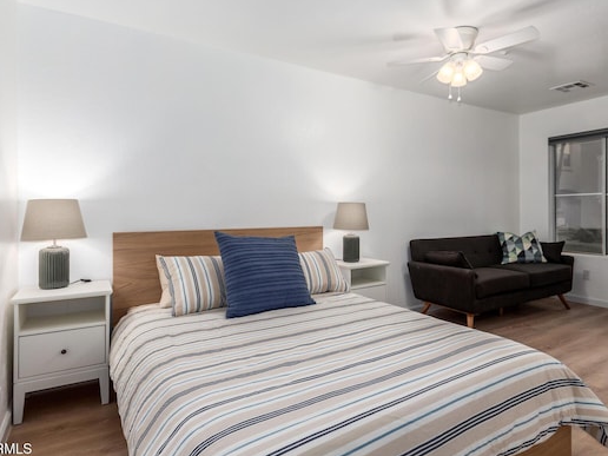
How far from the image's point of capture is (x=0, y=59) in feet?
6.72

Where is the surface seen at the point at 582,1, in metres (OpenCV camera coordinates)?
(1.75, -1.42, 2.26)

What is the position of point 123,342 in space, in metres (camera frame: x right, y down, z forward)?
(-0.99, 0.63, 2.17)

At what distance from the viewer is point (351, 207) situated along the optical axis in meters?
3.53

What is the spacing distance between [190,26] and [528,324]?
4060mm

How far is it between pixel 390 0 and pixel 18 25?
233 centimetres

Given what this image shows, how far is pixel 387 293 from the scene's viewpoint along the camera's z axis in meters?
3.71

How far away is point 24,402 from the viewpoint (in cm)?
225

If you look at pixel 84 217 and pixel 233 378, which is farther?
pixel 84 217

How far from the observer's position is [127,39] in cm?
275

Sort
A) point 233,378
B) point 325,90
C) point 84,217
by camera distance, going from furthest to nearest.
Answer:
point 325,90 > point 84,217 > point 233,378

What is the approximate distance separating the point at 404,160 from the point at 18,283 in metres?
3.54

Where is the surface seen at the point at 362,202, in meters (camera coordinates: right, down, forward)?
(0.61, -0.27, 3.90)

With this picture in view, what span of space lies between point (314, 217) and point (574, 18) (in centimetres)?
247

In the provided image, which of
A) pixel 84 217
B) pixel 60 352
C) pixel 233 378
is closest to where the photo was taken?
pixel 233 378

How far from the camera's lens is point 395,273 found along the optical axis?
414cm

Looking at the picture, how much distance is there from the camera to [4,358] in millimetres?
2139

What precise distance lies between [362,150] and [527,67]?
1.69 metres

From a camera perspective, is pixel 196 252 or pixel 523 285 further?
pixel 523 285

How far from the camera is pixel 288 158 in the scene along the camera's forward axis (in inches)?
136

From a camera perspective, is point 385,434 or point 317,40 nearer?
point 385,434

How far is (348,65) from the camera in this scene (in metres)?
3.41

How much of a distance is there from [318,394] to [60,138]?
7.83 ft
